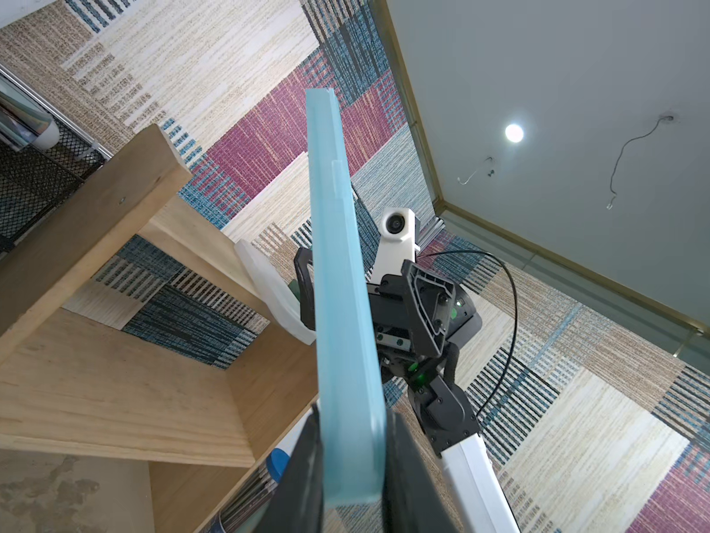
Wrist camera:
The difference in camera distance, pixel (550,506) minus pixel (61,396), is 0.311 meters.
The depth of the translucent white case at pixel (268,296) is 0.369 meters.
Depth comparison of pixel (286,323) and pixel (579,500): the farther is pixel (579,500).
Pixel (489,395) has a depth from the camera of 0.783 meters.
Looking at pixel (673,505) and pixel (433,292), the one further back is pixel (673,505).
